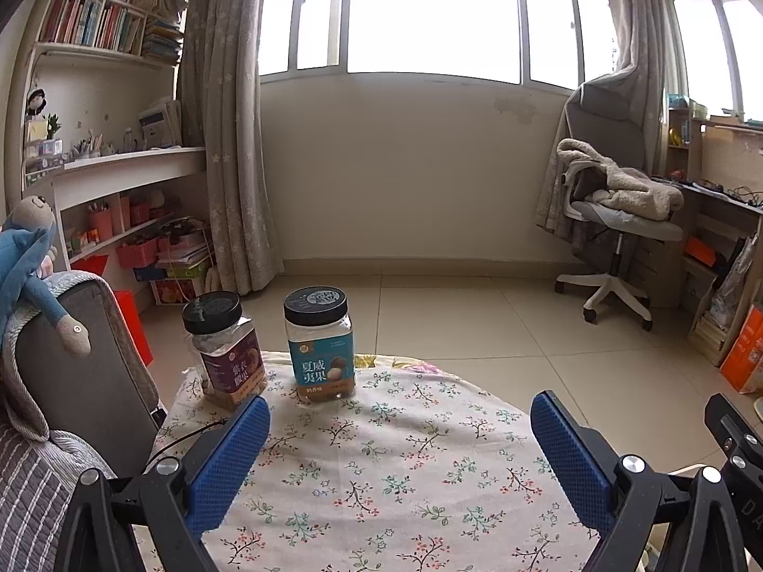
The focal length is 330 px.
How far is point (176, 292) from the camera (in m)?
1.324
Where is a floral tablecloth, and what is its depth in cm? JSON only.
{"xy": [386, 491], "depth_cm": 34.6}
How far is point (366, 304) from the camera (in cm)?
139.7
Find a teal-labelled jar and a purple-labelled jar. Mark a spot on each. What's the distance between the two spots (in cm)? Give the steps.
Teal-labelled jar: at (319, 346), depth: about 43.7 cm
Purple-labelled jar: at (224, 348), depth: about 39.8 cm
Offset across the image: about 13.0 cm
Depth offset = 43.7 - 39.8 = 3.9 cm
Distance = sqrt(offset across the image^2 + depth offset^2) = sqrt(13.0^2 + 3.9^2) = 13.6 cm
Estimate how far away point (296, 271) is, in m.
1.678
